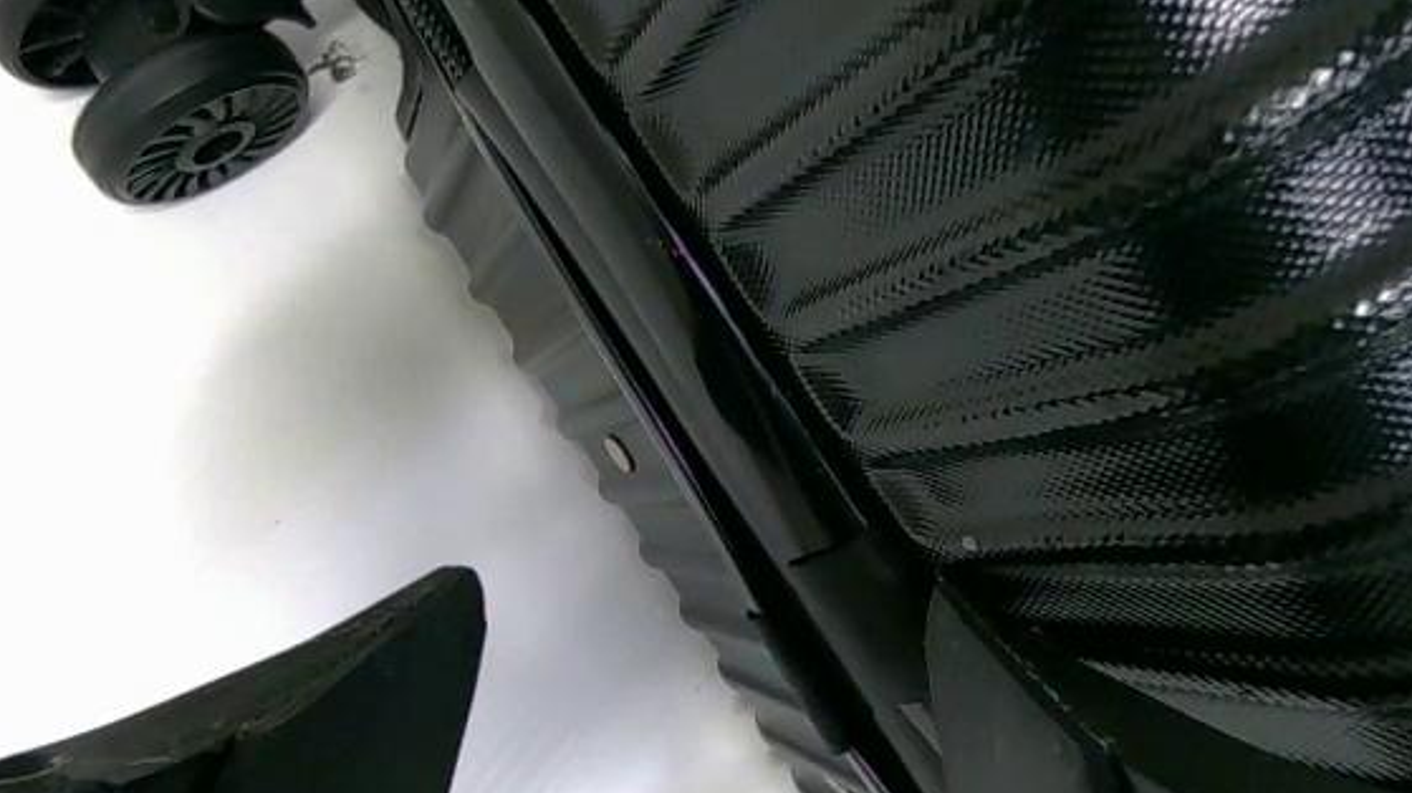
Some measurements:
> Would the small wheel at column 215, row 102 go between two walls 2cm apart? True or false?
false
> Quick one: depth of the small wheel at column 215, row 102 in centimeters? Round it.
About 21cm.
